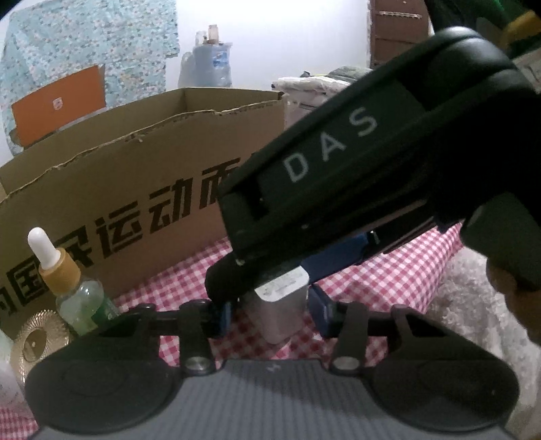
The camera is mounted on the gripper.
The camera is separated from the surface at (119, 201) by 0.139 m.
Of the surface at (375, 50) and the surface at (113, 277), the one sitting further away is the surface at (375, 50).
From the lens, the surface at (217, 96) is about 0.258 m away.
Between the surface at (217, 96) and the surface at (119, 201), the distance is 0.185 m.
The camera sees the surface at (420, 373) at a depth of 0.050 m.
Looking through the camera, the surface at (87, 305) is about 0.098 m away.
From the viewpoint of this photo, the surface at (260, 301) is 0.115 m away.
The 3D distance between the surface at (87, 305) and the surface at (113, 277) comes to 0.069 m.
